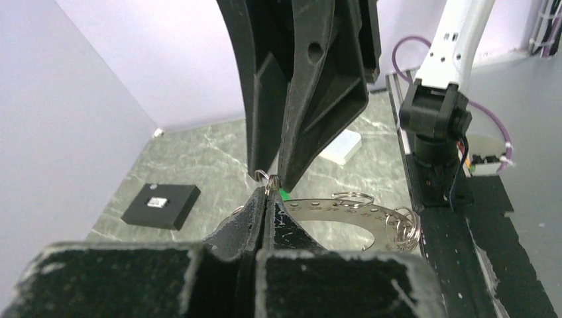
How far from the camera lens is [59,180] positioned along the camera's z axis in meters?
0.63

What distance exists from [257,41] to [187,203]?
0.51 metres

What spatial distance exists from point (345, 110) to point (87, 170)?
2.370ft

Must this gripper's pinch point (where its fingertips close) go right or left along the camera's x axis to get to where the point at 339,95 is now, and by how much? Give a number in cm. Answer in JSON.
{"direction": "right", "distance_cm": 4.0}

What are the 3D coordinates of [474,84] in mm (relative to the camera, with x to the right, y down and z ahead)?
(401, -158, 585)

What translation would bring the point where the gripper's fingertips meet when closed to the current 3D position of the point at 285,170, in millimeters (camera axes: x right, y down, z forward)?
(9, -12, 11)

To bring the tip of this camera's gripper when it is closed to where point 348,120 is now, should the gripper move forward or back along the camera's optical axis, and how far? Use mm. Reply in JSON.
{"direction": "forward", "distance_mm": 34}

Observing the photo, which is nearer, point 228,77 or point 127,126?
point 228,77

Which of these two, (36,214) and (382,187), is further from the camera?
(36,214)

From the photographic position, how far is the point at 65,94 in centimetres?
66.3

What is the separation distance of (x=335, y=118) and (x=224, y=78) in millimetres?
643

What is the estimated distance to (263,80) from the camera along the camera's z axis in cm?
16.1

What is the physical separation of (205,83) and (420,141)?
57.5cm

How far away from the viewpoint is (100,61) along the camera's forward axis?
761mm

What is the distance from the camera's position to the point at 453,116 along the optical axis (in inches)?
14.85

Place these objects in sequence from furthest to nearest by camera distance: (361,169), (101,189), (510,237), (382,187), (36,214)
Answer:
1. (101,189)
2. (36,214)
3. (361,169)
4. (382,187)
5. (510,237)

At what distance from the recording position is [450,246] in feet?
1.28

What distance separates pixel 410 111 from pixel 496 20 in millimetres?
389

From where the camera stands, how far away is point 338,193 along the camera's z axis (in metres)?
0.51

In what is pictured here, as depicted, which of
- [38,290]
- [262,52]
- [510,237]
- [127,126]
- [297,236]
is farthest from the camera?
[127,126]

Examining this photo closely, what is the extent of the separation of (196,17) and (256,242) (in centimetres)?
70.4

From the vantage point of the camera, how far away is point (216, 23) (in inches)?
26.10

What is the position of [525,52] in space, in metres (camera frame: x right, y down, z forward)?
(0.522, -0.232, 0.602)

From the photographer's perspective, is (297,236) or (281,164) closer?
(297,236)

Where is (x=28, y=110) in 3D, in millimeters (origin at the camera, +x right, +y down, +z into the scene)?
(-524, -105, 587)

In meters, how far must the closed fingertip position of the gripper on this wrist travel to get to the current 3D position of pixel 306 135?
0.04

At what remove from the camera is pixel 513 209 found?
0.39 metres
